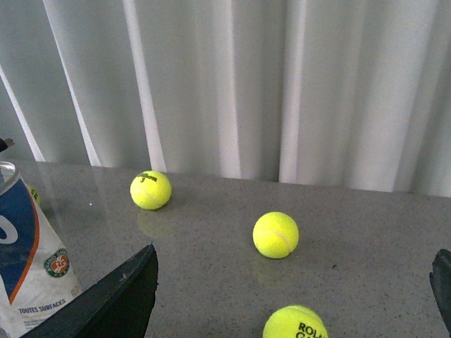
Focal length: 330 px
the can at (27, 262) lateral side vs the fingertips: left
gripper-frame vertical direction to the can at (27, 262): down
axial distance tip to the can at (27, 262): 10.8 centimetres
